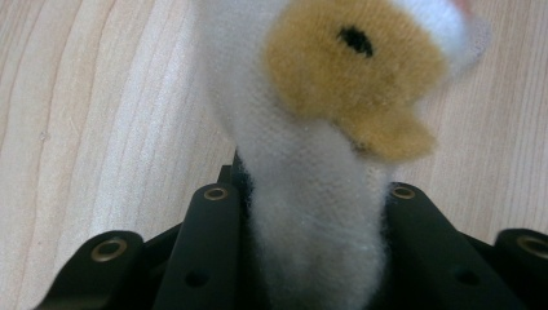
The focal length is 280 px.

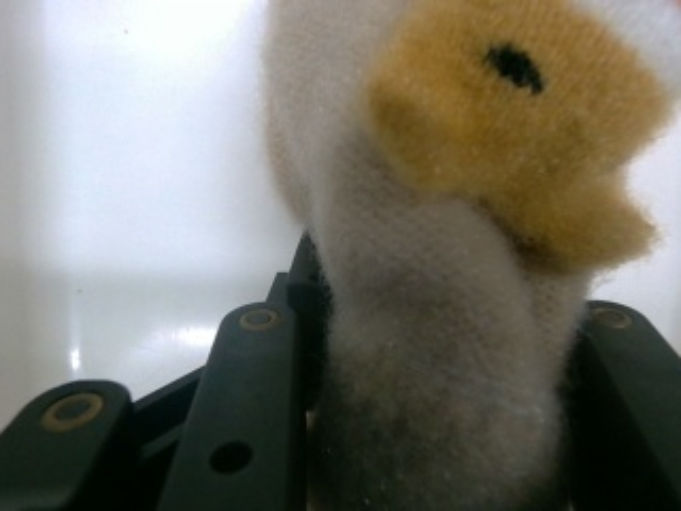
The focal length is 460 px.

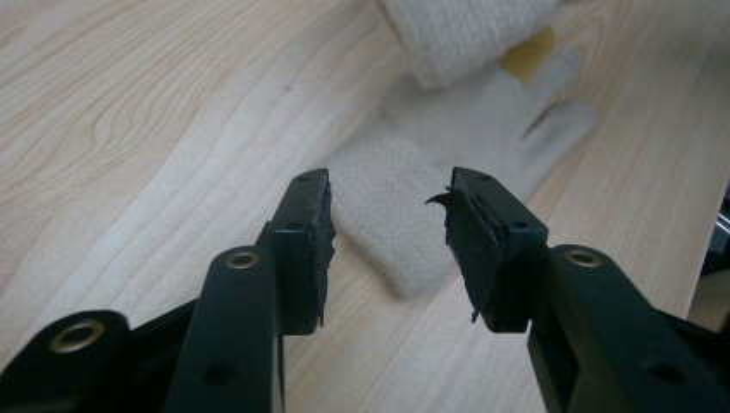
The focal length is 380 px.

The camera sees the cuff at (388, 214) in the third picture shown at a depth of 17.6 cm.
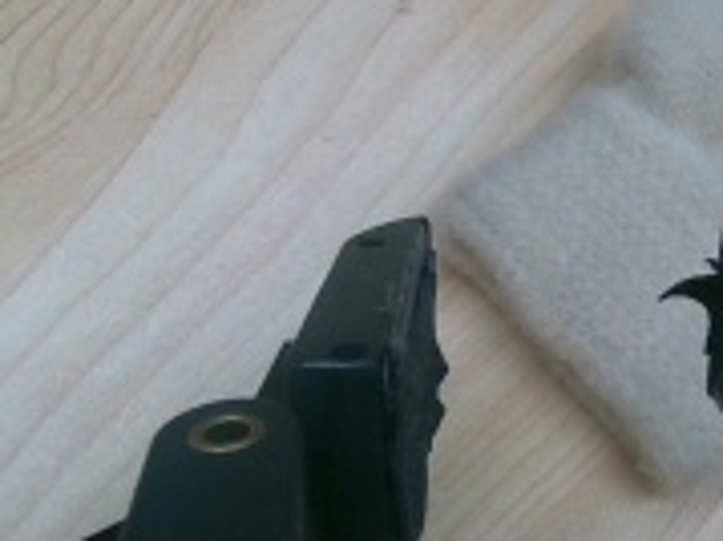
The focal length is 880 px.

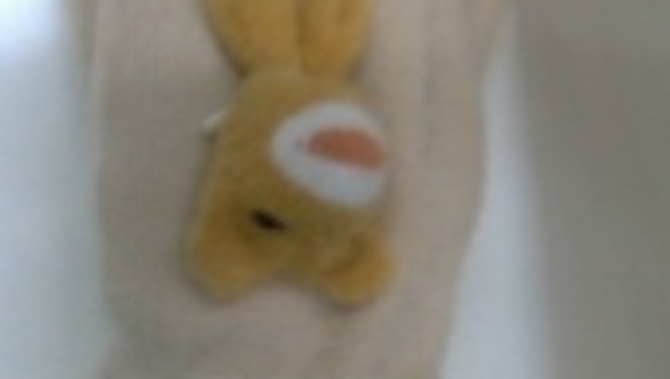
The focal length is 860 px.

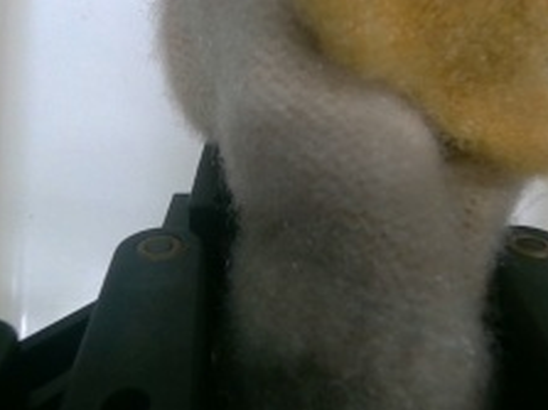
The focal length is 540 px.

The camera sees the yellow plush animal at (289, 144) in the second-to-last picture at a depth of 16.7 cm.
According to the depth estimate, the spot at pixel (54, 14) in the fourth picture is 21.1 cm from the camera.
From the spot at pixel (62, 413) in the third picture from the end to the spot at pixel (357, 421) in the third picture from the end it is 10.8 cm.
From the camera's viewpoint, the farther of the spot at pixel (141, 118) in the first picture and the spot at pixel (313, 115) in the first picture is the spot at pixel (141, 118) in the first picture.
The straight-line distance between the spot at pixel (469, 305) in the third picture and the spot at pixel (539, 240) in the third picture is 10.3 cm.
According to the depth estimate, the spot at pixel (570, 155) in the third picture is 21.4 cm from the camera.
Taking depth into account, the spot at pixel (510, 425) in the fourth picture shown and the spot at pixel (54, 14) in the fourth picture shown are 13.6 cm apart.
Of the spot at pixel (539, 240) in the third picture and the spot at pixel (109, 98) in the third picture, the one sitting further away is the spot at pixel (109, 98) in the third picture.
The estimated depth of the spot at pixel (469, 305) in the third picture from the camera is 17.1 cm.
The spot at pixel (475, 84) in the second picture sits 6.2 cm from the camera.
